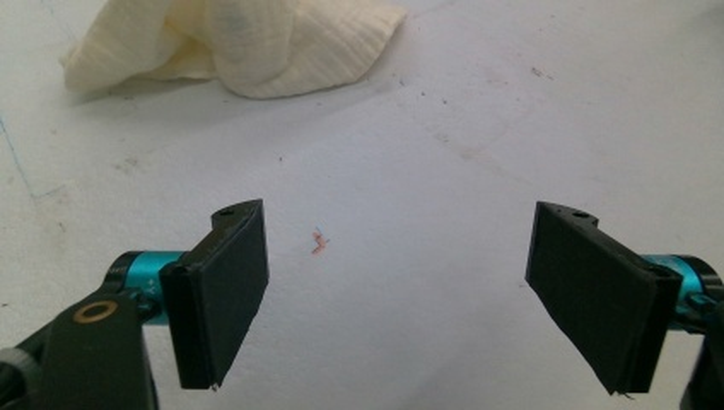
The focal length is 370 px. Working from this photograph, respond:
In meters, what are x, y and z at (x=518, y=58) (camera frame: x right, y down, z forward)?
(0.109, -0.102, 0.257)

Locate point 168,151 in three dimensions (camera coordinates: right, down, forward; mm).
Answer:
(-102, -28, 193)

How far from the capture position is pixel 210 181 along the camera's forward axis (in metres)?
0.182

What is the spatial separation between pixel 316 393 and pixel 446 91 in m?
0.185

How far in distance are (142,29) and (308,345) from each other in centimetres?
17.2

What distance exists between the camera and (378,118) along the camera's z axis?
214 mm

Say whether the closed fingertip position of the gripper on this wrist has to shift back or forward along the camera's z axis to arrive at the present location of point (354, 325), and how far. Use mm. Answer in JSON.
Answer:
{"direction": "forward", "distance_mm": 30}

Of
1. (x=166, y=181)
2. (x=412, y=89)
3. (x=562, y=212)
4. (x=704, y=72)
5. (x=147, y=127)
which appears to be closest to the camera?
(x=562, y=212)

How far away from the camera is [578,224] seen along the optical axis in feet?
0.278

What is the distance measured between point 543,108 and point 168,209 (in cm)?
21.7

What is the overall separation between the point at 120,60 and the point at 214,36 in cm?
5.0

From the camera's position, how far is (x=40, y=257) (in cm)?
15.5

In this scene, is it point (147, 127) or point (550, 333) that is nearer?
point (550, 333)

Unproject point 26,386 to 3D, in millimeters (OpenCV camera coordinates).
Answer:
(-50, 27, 55)

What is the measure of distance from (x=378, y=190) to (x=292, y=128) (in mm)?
63

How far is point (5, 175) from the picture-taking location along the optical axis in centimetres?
18.0

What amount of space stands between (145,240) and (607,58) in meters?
0.311

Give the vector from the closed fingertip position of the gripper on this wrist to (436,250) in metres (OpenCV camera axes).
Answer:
(0.023, 0.013, 0.051)

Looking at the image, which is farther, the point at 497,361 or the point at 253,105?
the point at 253,105

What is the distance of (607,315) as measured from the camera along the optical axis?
7.3 cm

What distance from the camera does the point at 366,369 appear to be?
0.134m

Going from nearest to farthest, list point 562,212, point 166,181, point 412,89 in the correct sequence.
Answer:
point 562,212, point 166,181, point 412,89

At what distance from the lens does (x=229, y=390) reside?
128 mm

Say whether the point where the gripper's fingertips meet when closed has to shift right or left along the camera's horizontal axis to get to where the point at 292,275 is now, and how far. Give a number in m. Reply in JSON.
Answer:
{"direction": "left", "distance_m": 0.039}

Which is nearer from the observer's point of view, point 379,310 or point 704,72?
point 379,310

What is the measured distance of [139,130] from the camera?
0.202 metres

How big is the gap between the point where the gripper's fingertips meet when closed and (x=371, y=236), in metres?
0.055
